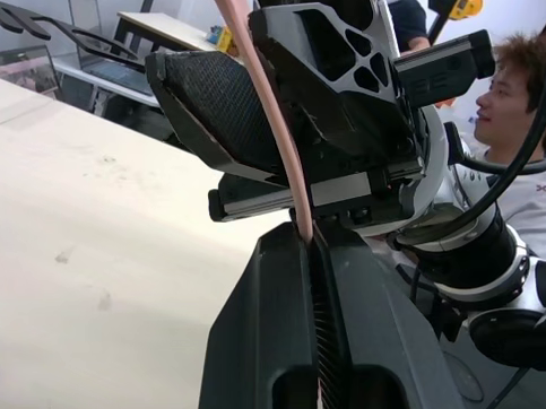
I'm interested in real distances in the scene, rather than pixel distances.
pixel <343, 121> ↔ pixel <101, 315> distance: 292mm
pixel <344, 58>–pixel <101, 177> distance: 494mm
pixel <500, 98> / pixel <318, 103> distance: 1008mm
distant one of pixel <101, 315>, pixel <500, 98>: pixel <500, 98>
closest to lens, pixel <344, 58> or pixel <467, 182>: pixel <344, 58>
